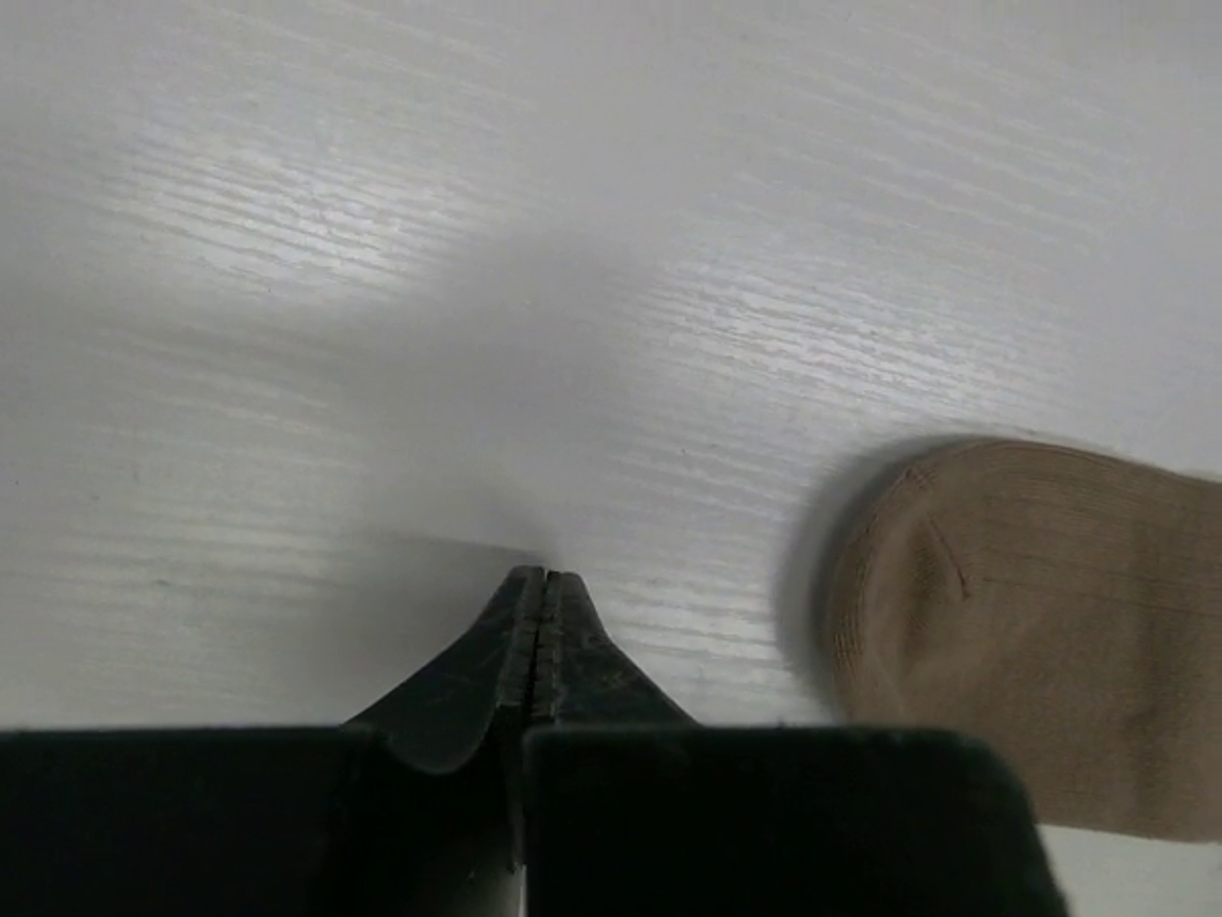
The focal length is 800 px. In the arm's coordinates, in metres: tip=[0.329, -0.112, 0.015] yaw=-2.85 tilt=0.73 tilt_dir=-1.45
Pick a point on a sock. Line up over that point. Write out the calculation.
Sock: at (1025, 600)
Going straight down, the gripper lands at: (545, 584)
Offset right in the image ≈ 0.099 m
Offset up in the image ≈ -0.007 m
Image right, in the arm's axes = (cos(yaw), sin(yaw)) = (cos(-2.85), sin(-2.85)) = (-0.958, -0.287)
Image up, in the arm's axes = (-sin(yaw), cos(yaw)) = (0.287, -0.958)
Move = offset right × image right + offset up × image up = 0.099 × (-0.958, -0.287) + (-0.007) × (0.287, -0.958) = (-0.097, -0.022) m
Target = tip + move = (0.329, -0.112) + (-0.097, -0.022) = (0.232, -0.134) m
Distance to move = √((-0.097)² + (-0.022)²) = 0.099 m
Already lined up (within 0.02 m)? 0.099 ≥ 0.02, so no
